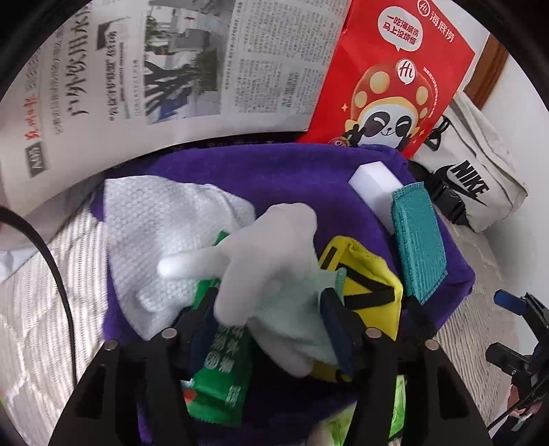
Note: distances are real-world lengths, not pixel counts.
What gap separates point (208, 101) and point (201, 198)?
7.8cm

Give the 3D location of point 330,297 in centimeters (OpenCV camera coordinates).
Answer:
(2.9, 2.9, 9.7)

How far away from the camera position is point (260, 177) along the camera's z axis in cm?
19.1

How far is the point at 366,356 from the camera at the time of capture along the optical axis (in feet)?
0.206

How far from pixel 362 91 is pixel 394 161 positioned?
11.1 cm

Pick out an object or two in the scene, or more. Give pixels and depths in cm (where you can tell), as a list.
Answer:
- green packet (216, 371): 10.4 cm
- pale grey-green glove (271, 271)
- white sponge block (374, 185): 20.1 cm
- white textured cloth (165, 240): 11.6 cm

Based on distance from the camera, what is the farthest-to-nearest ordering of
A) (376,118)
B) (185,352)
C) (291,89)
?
(376,118) > (291,89) > (185,352)

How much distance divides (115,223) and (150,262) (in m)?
0.031

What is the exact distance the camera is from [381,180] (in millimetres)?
201

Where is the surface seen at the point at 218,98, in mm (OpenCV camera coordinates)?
(-41, -109, 134)

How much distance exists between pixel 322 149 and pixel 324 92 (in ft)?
0.201

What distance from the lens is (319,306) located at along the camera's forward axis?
4.03 inches

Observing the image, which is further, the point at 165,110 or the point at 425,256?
the point at 425,256

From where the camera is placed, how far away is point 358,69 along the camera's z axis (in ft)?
0.468

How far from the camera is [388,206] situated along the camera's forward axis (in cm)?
19.5

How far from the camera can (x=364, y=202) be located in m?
0.219

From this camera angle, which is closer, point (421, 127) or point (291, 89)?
point (291, 89)

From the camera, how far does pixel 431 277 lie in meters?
0.164
